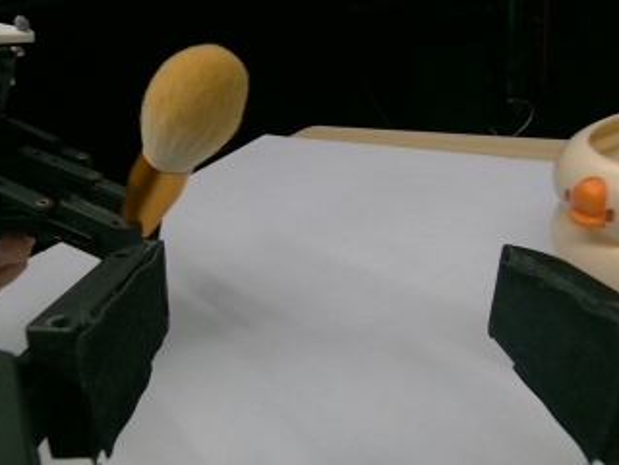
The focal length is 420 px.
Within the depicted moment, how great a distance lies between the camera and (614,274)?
19.2cm

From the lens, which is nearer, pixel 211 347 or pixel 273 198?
pixel 211 347

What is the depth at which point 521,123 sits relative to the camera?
1.616m

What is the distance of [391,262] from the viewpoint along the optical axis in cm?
32.5

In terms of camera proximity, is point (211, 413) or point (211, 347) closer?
point (211, 413)

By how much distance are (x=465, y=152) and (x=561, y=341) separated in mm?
445

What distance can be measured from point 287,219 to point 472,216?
0.173m

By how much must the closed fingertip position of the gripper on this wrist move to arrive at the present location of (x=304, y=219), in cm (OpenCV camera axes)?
(-0.8, -1.9, 30.4)

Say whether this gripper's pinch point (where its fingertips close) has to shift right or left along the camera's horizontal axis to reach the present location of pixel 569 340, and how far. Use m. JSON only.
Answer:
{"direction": "right", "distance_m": 0.043}

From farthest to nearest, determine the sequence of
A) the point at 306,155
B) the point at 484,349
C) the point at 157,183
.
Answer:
1. the point at 306,155
2. the point at 484,349
3. the point at 157,183

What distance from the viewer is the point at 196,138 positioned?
0.167 m

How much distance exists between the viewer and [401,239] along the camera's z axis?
34.8cm

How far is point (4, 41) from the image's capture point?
199 millimetres

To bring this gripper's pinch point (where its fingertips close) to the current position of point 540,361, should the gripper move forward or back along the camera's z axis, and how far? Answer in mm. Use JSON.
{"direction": "back", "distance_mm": 30}

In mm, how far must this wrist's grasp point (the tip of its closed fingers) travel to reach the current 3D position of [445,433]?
139

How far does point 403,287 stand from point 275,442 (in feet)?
0.442

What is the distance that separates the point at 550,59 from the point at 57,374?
1975mm

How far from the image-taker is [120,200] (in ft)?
0.717

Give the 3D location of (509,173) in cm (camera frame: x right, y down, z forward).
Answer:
(18.4, -5.4, 39.6)

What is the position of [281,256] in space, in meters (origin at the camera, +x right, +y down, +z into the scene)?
(-0.025, 0.021, 0.370)

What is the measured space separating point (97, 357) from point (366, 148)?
0.497 m

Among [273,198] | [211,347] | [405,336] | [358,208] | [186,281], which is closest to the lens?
[405,336]

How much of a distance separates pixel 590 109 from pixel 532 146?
4.576 feet

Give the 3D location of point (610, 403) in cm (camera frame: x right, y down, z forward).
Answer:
(4.7, 2.7, 6.8)

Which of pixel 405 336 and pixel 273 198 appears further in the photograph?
pixel 273 198

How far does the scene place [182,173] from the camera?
0.600ft

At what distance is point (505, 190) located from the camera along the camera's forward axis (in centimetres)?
37.2
